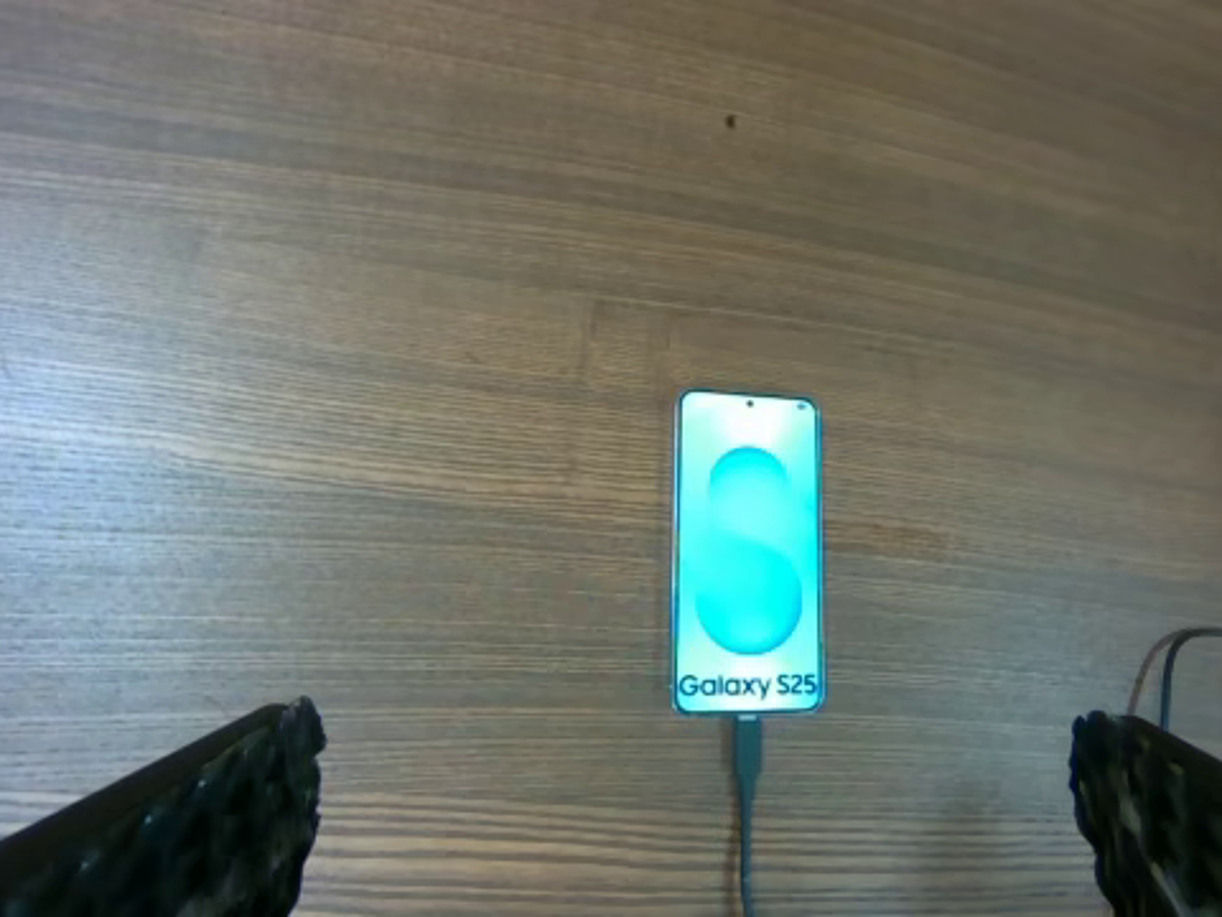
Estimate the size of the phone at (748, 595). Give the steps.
Real size ≈ 14.4 cm
Endpoints: (748, 396), (748, 711)
Size in pixels = 711 − 396 = 315 px
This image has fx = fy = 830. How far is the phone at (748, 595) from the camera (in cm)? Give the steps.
Depth = focal length × real size ÷ size in pixels = 830 × 14.4 ÷ 315 = 37.9 cm
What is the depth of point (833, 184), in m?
0.43
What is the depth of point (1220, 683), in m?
0.45
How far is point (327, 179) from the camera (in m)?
0.36
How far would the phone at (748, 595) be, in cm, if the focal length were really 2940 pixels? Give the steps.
Depth = focal length × real size ÷ size in pixels = 2940 × 14.4 ÷ 315 = 134.4 cm
